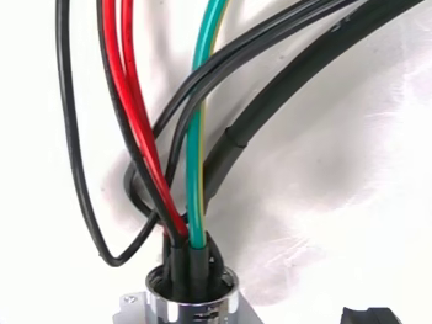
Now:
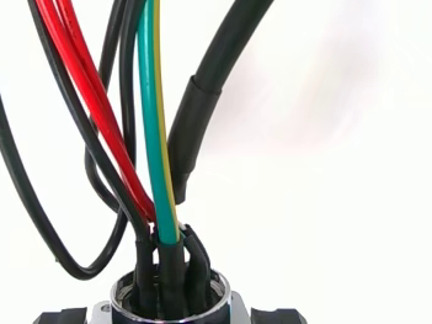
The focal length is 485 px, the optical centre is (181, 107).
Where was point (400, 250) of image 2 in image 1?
out of view
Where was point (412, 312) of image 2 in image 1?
out of view
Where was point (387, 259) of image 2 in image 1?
out of view
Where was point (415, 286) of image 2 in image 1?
out of view
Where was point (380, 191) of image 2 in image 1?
out of view
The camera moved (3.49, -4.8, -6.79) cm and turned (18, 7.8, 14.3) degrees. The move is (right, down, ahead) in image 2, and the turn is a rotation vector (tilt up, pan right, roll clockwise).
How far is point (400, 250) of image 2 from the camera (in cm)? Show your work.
In image 1: out of view, so can't triangulate
Estimated depth ≈ 18.1 cm
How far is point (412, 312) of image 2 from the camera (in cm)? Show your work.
In image 1: out of view, so can't triangulate
Estimated depth ≈ 18.7 cm
